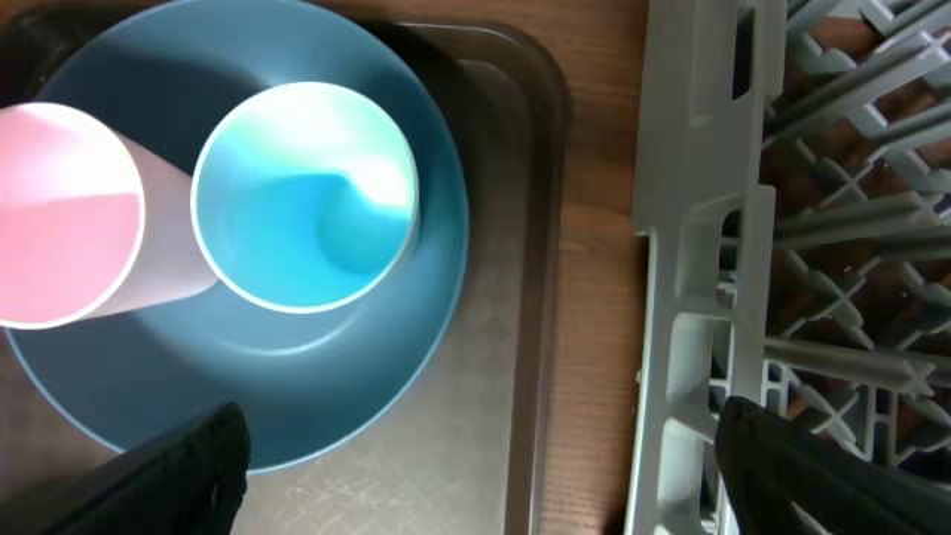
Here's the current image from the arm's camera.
<question>Wrist camera view: which way, up or down, to aim the gripper at the brown serving tray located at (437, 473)?</question>
<answer>Down.</answer>
<question>Distance from the jaw tips to the cup located at (100, 254) along the approach axis? Report lengths in millimeters. Roughly is fine. Say it as you would aloud.</question>
<answer>Ninety-eight millimetres.</answer>
<question>To center the gripper on the brown serving tray, go left or right?</question>
<answer>Left.</answer>
<question>The cup located at (100, 254) left of the gripper? (yes/no)</question>
<answer>Yes.</answer>
